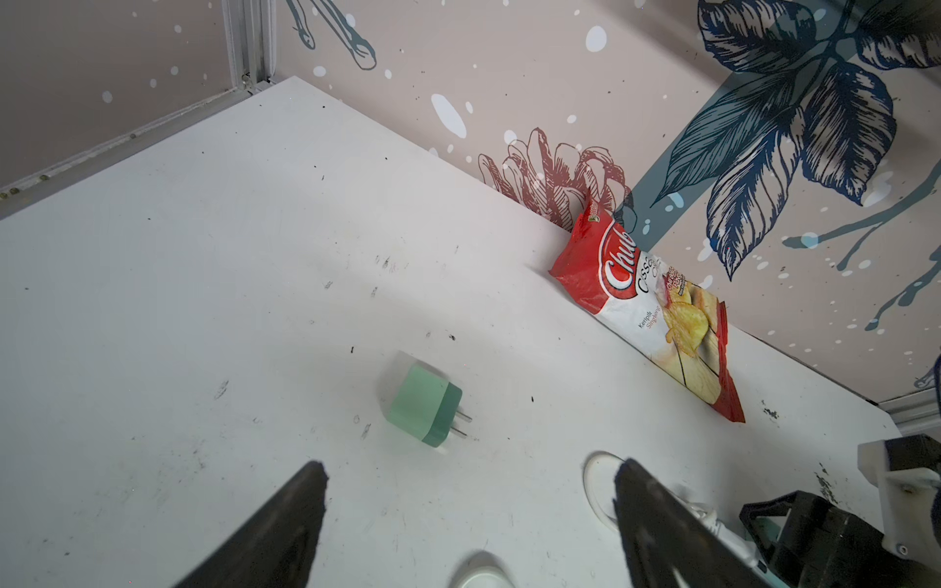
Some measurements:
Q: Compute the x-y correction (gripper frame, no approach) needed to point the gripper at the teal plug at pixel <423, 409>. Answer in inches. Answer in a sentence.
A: The in-plane displacement from the gripper axis to the teal plug at pixel <423, 409> amounts to 1.2 in to the left and 3.8 in down.
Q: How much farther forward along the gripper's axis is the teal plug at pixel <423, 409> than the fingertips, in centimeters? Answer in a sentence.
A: Along the tool axis, the teal plug at pixel <423, 409> sits beyond the tool tip by 11.8 cm.
